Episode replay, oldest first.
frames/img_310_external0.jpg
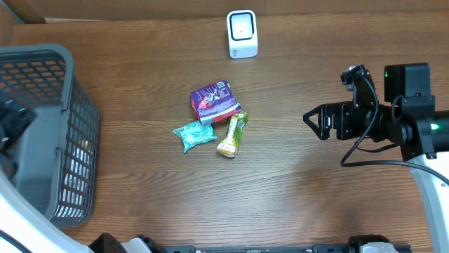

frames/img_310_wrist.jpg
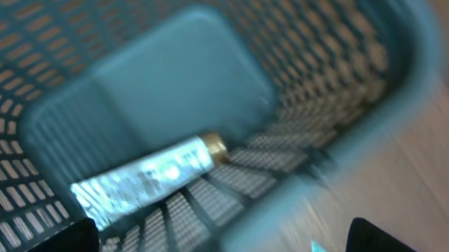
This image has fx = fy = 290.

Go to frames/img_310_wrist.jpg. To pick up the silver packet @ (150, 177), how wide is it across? 64 mm
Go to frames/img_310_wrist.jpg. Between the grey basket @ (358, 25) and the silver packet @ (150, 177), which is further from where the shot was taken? the silver packet
